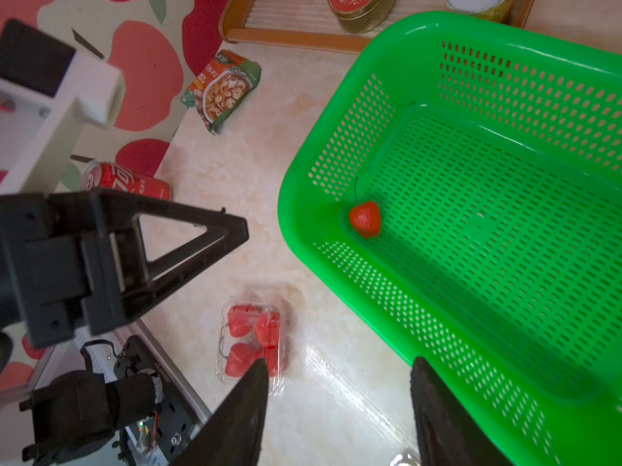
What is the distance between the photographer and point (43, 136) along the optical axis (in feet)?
0.425

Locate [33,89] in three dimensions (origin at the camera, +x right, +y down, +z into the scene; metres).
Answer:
(-0.127, -0.062, 0.132)

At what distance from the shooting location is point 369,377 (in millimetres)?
307

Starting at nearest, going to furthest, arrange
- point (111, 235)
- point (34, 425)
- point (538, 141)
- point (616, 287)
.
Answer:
point (111, 235) < point (616, 287) < point (538, 141) < point (34, 425)

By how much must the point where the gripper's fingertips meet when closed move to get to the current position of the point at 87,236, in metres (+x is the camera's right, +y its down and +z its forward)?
(-0.112, -0.048, 0.035)

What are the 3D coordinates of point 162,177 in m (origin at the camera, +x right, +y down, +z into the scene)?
(-0.299, -0.107, 0.561)

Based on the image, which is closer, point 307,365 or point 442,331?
point 442,331

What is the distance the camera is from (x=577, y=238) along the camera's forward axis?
0.771 feet

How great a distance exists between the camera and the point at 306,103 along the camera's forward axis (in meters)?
0.424

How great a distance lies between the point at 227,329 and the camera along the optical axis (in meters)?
0.399

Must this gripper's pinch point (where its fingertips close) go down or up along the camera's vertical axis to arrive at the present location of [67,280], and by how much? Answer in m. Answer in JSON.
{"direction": "up", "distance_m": 0.029}

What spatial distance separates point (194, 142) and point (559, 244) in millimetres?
587

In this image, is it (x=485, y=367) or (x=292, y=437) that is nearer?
(x=485, y=367)

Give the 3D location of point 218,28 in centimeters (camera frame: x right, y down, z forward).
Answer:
(-18.9, -39.4, 55.3)

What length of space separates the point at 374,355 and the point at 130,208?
281 millimetres

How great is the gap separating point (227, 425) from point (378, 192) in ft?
1.009

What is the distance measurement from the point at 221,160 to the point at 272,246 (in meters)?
0.195

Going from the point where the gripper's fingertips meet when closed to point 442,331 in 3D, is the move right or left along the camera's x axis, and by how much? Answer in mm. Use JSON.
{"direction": "right", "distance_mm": 121}

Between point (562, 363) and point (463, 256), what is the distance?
123 millimetres

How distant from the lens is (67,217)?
131mm

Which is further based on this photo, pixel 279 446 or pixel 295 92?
pixel 295 92

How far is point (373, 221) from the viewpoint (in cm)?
31.3

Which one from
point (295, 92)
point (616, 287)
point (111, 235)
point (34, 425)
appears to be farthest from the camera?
point (295, 92)

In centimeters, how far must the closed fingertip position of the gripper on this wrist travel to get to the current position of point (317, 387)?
27.3

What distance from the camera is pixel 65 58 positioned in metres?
0.136

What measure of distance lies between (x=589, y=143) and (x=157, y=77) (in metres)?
0.670

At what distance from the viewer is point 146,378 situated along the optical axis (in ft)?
1.375
